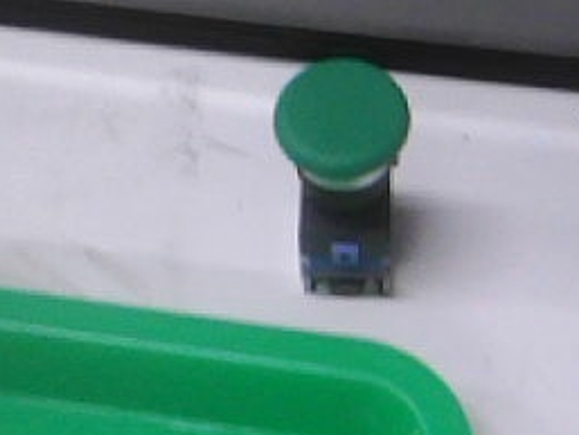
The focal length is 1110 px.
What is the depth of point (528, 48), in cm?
39.8
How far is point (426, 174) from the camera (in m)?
0.386
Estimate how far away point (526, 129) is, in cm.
39.4
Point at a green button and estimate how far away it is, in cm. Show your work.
Position in the image: (341, 116)
Edge pixels: (286, 153), (398, 86)
Size in pixels = √((398 − 286)² + (153 − 86)²) = 131 px
Real size ≈ 3.7 cm
Distance = focal length × real size / size in pixels = 1110 × 3.7 / 131 = 31.4 cm
